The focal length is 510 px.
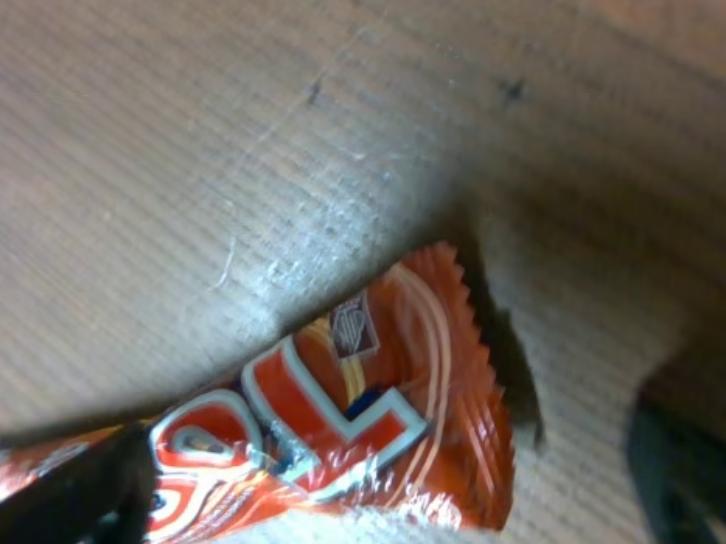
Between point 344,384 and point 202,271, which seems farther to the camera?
point 202,271

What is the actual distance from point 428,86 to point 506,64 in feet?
0.046

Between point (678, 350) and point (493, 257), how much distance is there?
0.119 ft

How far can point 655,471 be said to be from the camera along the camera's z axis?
8.3cm

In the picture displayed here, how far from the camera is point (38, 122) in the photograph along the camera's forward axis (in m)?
0.128

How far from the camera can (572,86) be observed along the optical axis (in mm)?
83

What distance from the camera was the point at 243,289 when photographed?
0.386ft

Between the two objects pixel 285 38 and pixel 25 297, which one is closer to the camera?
pixel 285 38

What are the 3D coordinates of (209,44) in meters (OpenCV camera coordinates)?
(-0.032, -0.047, 0.105)

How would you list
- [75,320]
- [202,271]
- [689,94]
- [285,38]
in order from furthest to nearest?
[75,320], [202,271], [285,38], [689,94]

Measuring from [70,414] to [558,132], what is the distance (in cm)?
15.2

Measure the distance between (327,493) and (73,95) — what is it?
0.107 m

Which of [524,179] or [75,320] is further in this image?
[75,320]

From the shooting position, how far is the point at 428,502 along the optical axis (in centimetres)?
8.8

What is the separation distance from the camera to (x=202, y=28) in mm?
105

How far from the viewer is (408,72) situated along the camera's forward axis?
9.2 centimetres

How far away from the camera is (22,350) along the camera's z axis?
0.152 m

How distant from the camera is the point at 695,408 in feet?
0.289

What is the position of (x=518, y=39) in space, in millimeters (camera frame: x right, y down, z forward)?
(26, -39, 84)

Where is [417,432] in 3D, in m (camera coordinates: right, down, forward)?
(0.010, 0.028, 0.087)

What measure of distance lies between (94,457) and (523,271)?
0.079 m

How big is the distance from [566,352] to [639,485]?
27mm

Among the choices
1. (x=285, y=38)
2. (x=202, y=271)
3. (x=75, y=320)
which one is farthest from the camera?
(x=75, y=320)
